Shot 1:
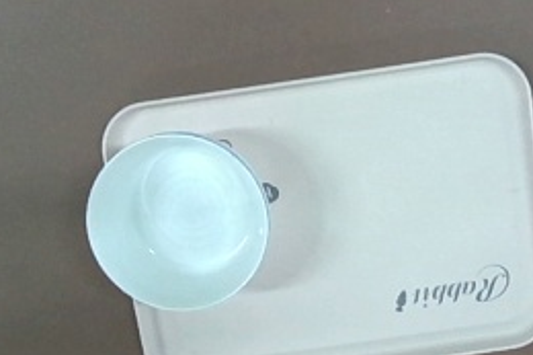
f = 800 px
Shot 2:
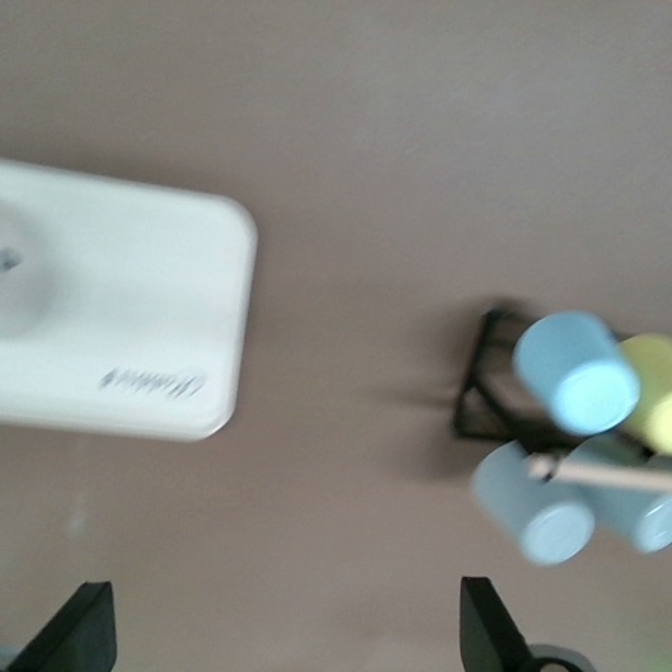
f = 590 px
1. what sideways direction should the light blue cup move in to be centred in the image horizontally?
left
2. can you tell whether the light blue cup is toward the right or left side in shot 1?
left
